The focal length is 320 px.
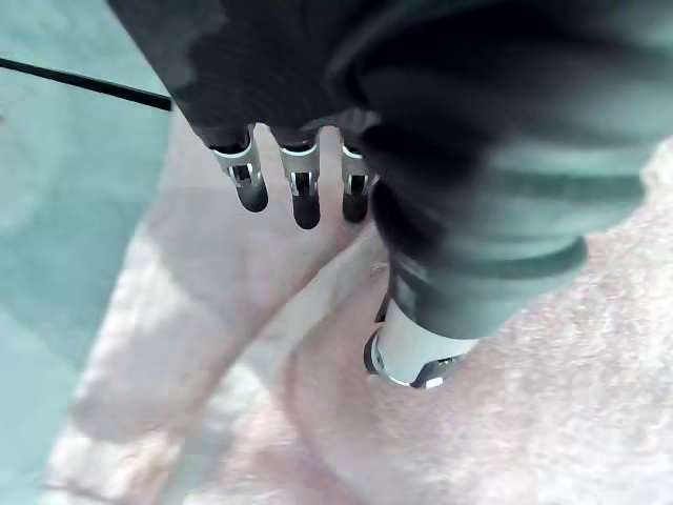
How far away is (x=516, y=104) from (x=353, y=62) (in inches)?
1.34

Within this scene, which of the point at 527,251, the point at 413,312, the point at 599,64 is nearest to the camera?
the point at 599,64

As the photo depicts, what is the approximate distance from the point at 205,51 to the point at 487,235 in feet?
0.249

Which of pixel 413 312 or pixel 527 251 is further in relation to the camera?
pixel 413 312

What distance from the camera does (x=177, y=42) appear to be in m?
0.072

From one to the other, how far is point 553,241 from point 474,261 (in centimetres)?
1.6

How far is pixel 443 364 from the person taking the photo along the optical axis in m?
0.107

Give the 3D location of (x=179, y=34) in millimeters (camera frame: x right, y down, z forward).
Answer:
(-37, -50, 70)

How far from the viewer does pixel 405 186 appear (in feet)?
0.217

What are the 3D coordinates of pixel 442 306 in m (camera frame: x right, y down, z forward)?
(0.025, 0.011, 0.082)

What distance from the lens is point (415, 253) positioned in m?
0.073

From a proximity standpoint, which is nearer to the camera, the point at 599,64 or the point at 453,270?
the point at 599,64

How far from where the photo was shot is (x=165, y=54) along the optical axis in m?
0.075

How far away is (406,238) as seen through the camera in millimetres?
73

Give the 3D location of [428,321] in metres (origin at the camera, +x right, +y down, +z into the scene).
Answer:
(0.024, 0.017, 0.090)

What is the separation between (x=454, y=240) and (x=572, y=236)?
2.3 cm

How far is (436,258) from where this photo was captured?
7.1 cm

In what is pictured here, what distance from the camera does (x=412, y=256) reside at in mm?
74

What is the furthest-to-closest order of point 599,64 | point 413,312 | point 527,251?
point 413,312 > point 527,251 > point 599,64

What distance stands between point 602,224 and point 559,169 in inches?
0.75

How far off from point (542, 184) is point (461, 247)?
19 millimetres

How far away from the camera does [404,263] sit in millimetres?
77
